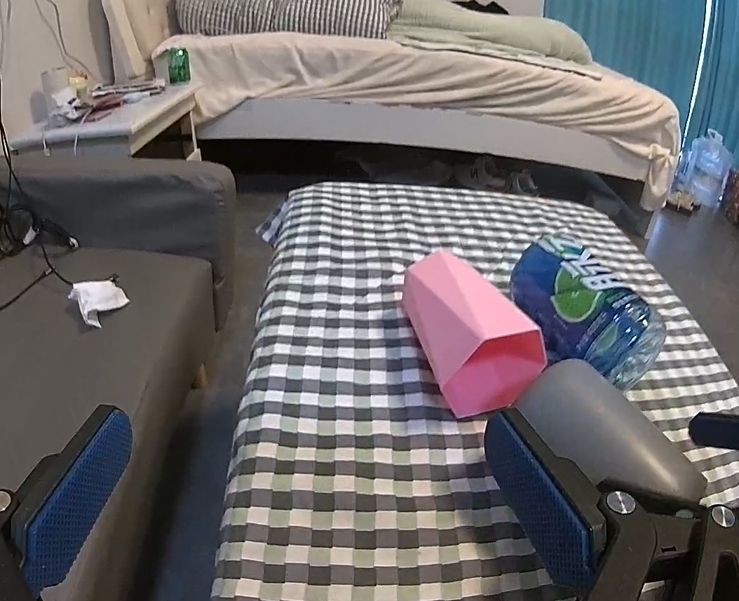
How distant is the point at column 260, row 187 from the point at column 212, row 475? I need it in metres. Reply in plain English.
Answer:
About 1.18 m.
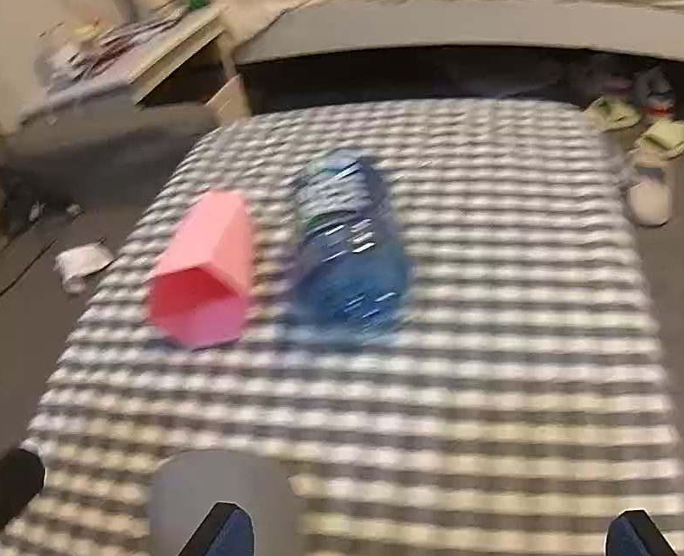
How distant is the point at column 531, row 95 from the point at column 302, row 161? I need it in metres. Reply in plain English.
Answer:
About 1.35 m.
